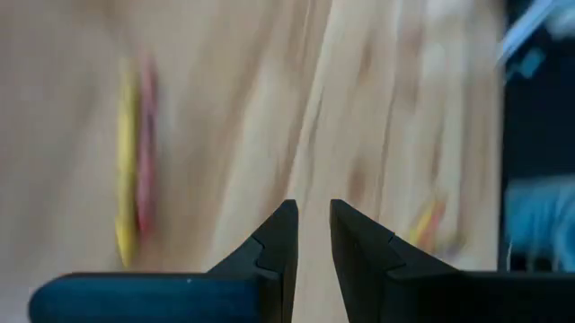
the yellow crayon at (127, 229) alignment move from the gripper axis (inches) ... 3.6 left and 1.0 down
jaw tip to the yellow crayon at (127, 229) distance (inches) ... 3.9
